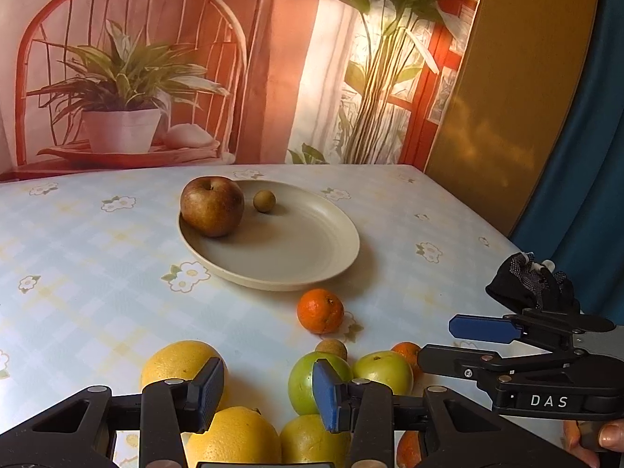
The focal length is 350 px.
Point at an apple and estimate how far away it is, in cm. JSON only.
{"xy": [211, 202], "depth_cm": 33.2}
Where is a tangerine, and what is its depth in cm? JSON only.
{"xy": [318, 309], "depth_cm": 28.2}
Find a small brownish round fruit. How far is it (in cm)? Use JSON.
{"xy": [331, 345], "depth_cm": 26.3}
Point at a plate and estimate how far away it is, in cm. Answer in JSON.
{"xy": [297, 246], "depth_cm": 38.3}
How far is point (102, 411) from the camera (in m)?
0.080
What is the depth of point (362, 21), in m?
0.515
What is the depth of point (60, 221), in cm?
36.6
